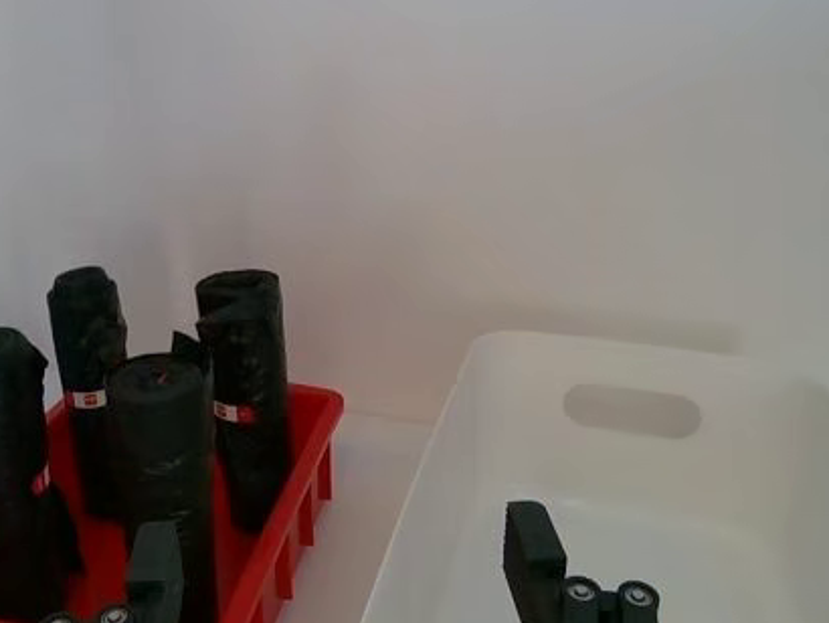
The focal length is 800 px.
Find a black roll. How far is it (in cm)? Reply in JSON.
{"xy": [239, 302], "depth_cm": 43.1}
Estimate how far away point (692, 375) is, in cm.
46.5
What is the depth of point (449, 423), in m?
0.42
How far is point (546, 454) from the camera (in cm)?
51.1
